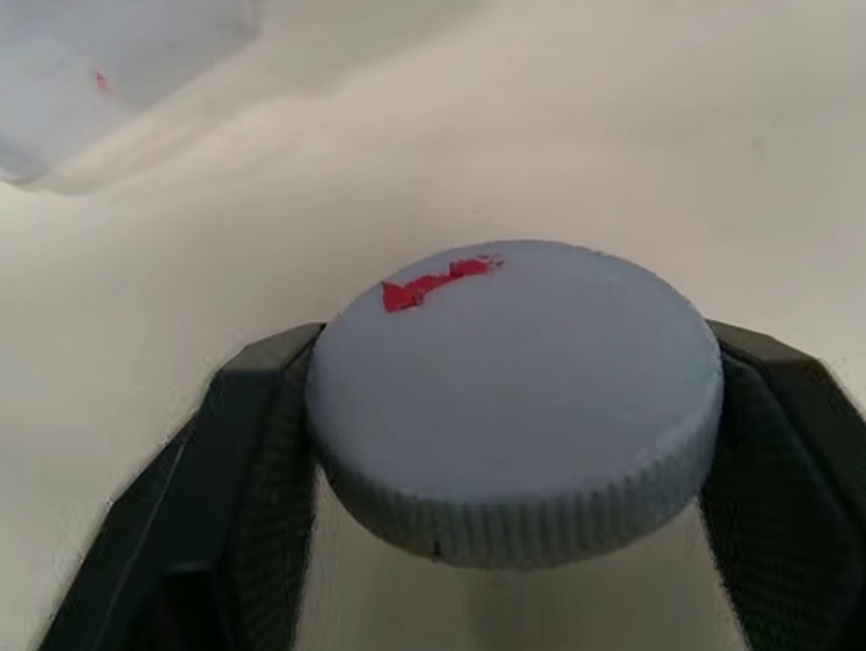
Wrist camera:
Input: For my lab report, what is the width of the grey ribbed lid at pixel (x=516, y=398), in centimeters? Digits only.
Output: 4.5
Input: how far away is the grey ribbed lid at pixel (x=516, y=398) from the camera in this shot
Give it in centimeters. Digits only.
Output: 7.5
